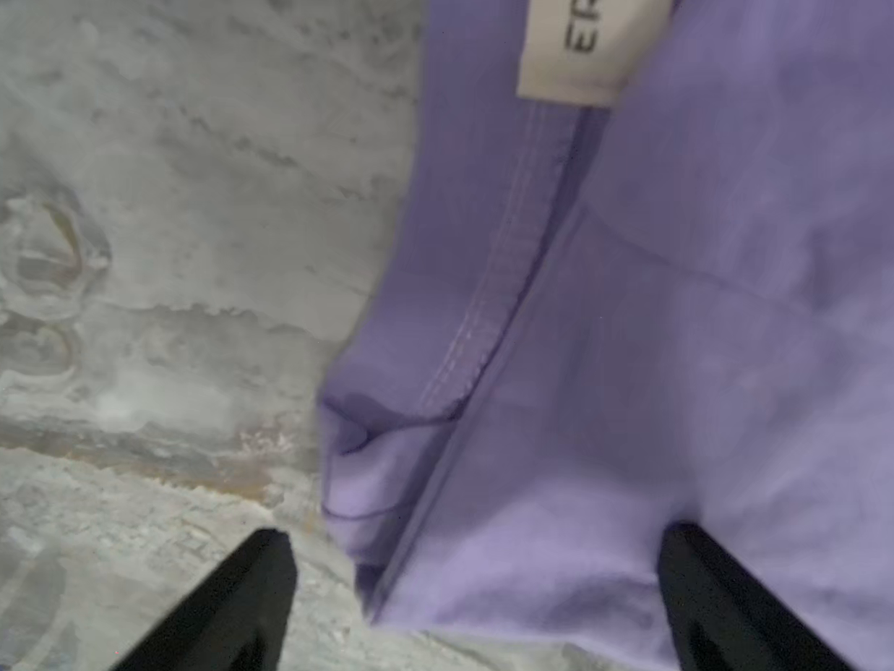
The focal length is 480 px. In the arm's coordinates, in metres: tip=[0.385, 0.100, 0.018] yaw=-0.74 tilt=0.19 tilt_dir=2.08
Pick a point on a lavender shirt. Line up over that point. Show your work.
Lavender shirt: at (794, 303)
Going straight down, the gripper lands at: (485, 527)
Offset right in the picture ≈ 0.047 m
Offset up in the picture ≈ 0.052 m
Picture right, in the arm's axes = (cos(yaw), sin(yaw)) = (cos(-0.74), sin(-0.74)) = (0.738, -0.674)
Picture up, in the arm's axes = (-sin(yaw), cos(yaw)) = (0.674, 0.738)
Move = offset right × picture right + offset up × picture up = 0.047 × (0.738, -0.674) + 0.052 × (0.674, 0.738) = (0.070, 0.007) m
Goal = tip + move = (0.385, 0.100) + (0.070, 0.007) = (0.455, 0.107) m
Length of the move = √(0.070² + 0.007²) = 0.070 m
Already lined up (within 0.02 m)? 0.070 ≥ 0.02, so no
